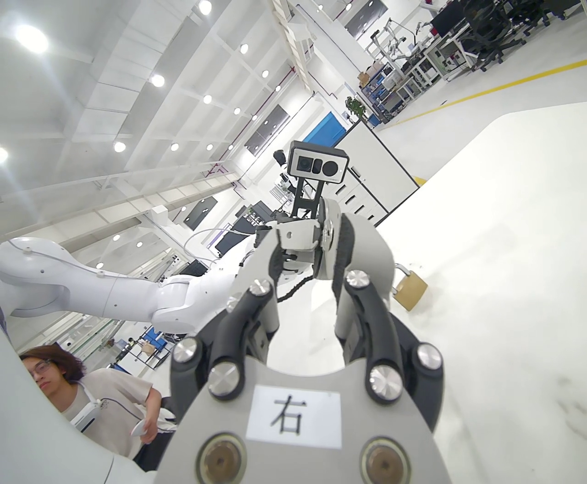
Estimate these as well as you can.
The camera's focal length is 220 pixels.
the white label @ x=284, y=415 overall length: 2.2 centimeters
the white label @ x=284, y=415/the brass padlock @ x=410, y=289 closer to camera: the white label
